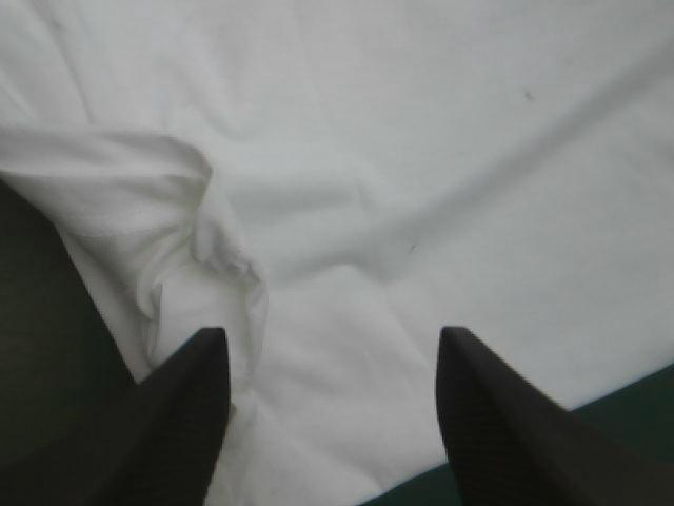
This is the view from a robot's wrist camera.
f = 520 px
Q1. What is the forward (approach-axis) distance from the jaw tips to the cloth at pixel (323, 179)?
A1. Looks like 0.097m.

